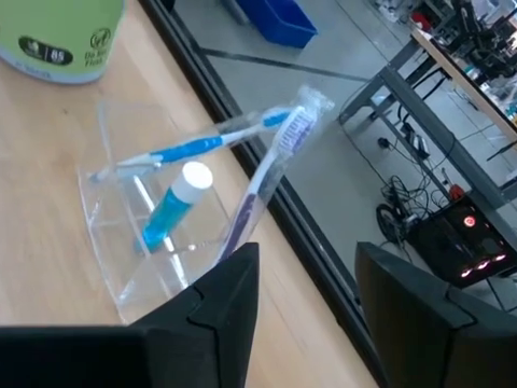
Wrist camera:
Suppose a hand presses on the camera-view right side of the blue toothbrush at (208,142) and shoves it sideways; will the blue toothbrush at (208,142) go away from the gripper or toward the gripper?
away from the gripper
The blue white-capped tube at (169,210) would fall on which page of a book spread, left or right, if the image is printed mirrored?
right
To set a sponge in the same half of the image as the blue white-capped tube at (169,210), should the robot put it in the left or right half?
left
